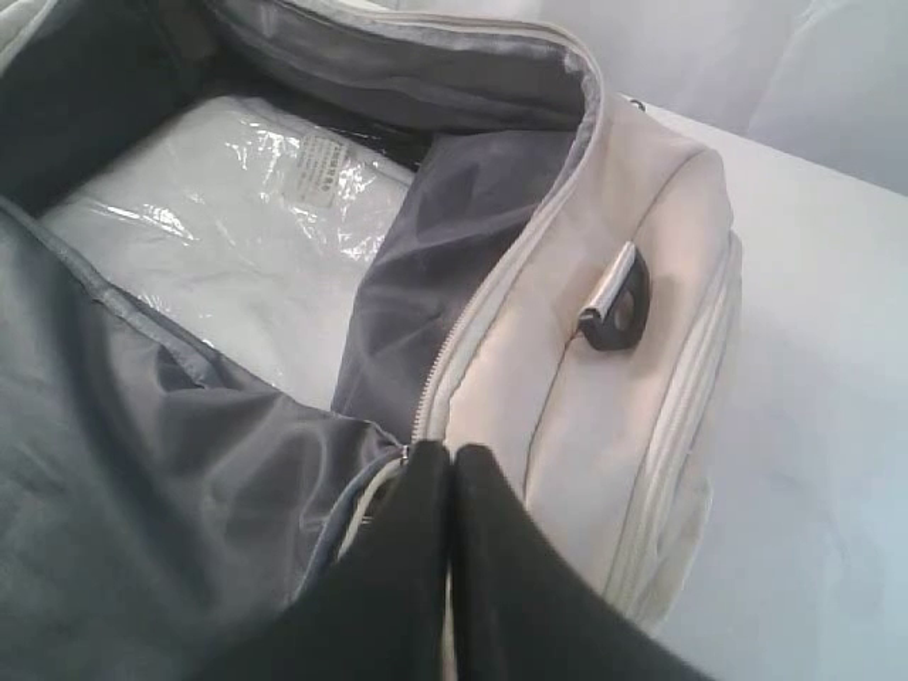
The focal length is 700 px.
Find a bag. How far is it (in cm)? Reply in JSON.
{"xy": [541, 308], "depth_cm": 26.4}
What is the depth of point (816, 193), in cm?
62.9
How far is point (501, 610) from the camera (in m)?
0.071
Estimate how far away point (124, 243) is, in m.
0.451
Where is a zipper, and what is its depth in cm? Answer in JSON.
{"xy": [704, 346], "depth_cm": 26.2}
